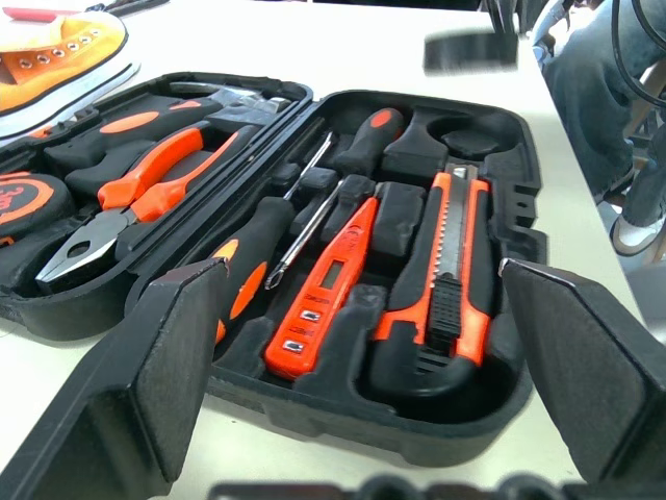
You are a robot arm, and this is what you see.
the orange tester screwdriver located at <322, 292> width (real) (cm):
1.8
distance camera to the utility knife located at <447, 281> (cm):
15.9
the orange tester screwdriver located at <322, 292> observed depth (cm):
15.7
